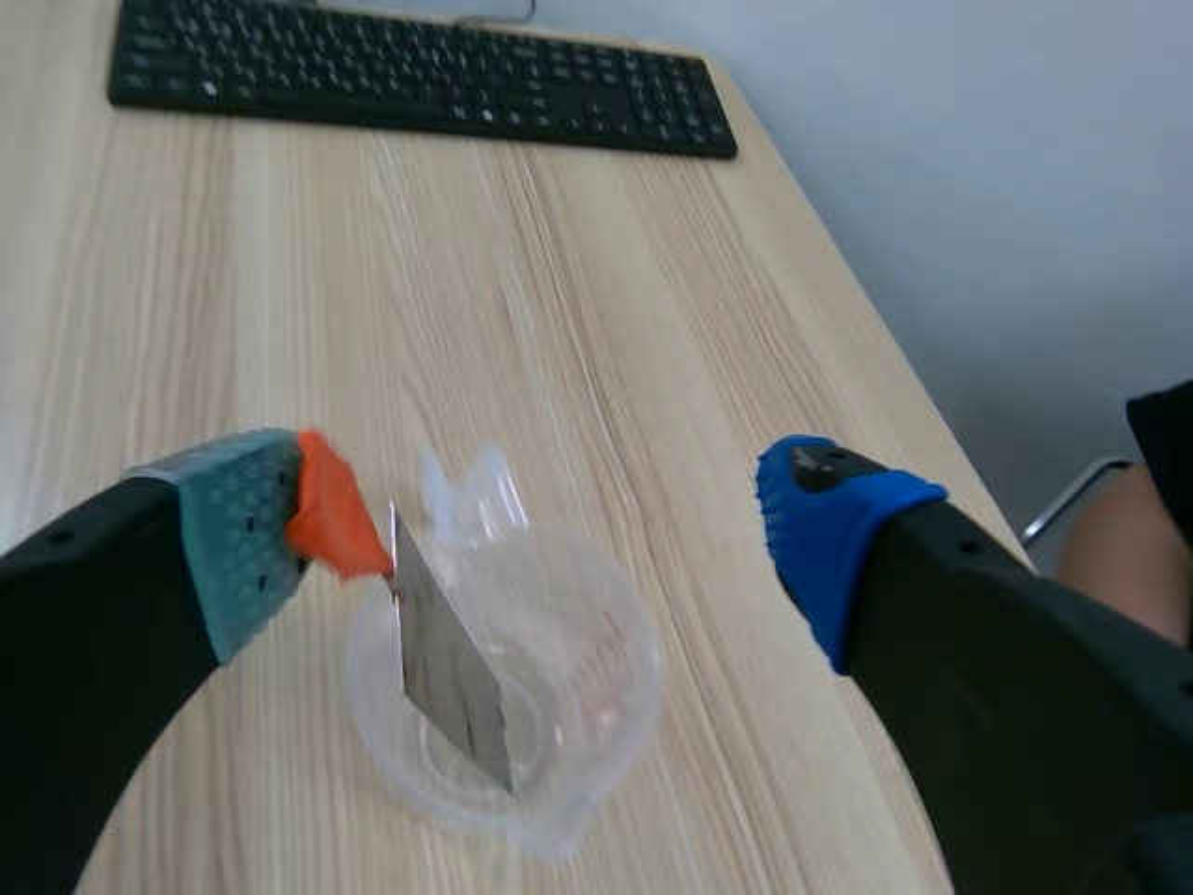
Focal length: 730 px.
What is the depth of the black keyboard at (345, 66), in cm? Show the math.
Actual span ~ 41.1 cm
Edge pixels: (114, 46), (719, 100)
Span in pixels = sqrt((719 - 114)**2 + (100 - 46)**2) = 607 px
Depth = focal length * actual span / span in pixels = 730 * 41.1 / 607 = 49.4 cm
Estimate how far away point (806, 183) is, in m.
0.678
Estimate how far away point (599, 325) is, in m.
0.422
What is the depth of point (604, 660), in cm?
31.0
